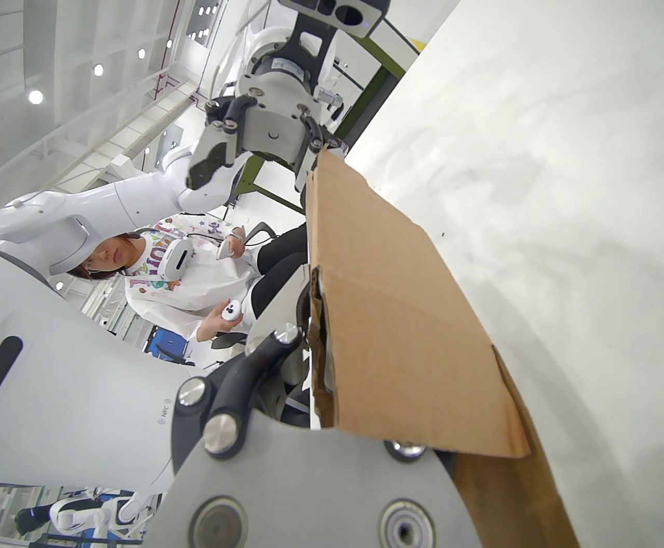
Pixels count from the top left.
Could you estimate how far the point at <205, 72> is from the camera (cm)?
roughly 514.5 cm
Can you tell how far the point at <513, 323> is from the camera (cm)?
roughly 19.0 cm
Depth of the point at <565, 380> from the viewer (cm)?
roughly 15.0 cm
Which one is more distant from the lens: the point at <155, 368> or the point at <431, 398>?
the point at <155, 368>
